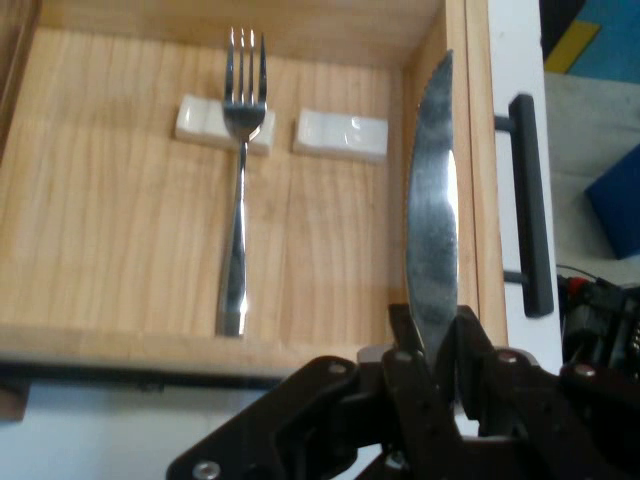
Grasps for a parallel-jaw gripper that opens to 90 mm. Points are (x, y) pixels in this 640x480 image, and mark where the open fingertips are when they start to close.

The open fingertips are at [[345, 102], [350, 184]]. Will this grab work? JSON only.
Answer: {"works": true}

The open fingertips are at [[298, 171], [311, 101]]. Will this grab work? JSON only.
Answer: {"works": true}

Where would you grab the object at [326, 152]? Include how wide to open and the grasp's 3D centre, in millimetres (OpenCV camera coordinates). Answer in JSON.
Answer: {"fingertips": [[337, 170], [342, 112]], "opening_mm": 55, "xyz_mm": [16, -80, 491]}

